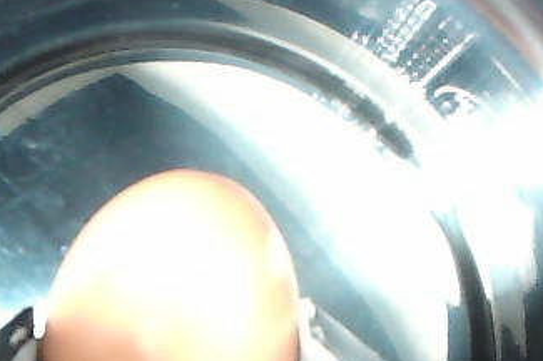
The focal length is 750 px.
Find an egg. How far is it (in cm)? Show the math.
Position in the image: (167, 346)
Endpoints: (43, 340), (294, 359)
Size in the image = √((294 - 43)² + (359 - 340)²) = 252 px
Physical size ≈ 3.9 cm
Depth = focal length · physical size / size in the image = 750 · 3.9 / 252 = 11.6 cm
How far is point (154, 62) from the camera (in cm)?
17.8
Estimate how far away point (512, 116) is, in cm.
14.4
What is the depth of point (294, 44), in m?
0.169
